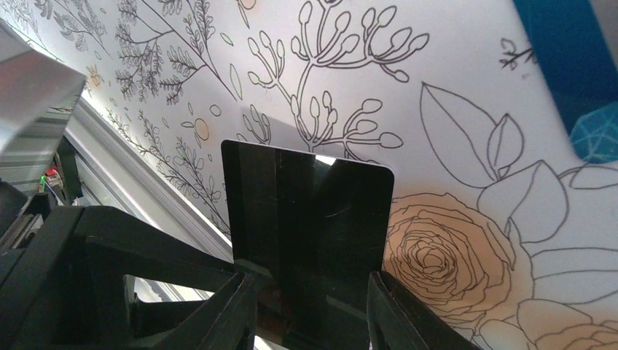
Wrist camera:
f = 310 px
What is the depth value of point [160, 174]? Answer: 16.2 cm.
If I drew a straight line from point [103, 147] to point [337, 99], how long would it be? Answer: 18.0 cm.
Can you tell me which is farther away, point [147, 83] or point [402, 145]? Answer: Point [147, 83].
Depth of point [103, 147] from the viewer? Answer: 19.8 cm.
